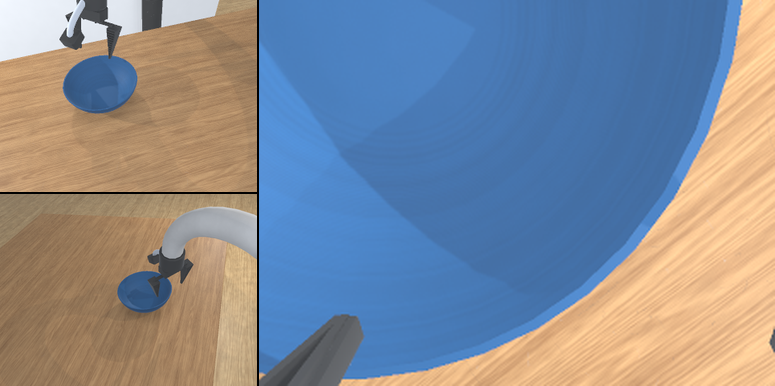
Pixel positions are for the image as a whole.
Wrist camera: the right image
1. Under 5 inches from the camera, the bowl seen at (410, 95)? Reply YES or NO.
NO
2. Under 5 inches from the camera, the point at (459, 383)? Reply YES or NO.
NO
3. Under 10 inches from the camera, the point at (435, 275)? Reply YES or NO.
YES
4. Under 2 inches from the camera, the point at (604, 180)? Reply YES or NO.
NO
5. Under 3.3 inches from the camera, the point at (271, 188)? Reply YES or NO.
NO
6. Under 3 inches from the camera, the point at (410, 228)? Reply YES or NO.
NO
